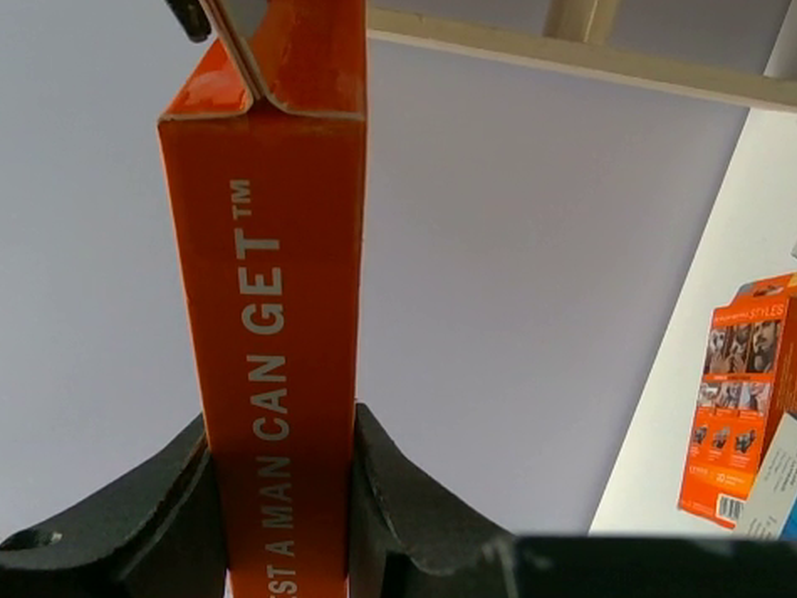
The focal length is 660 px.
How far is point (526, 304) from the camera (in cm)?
71.6
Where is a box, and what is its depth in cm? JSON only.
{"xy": [754, 375], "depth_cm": 48.4}
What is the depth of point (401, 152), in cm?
67.8
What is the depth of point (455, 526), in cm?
7.8
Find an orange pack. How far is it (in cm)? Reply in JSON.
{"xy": [262, 131], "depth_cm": 7.8}
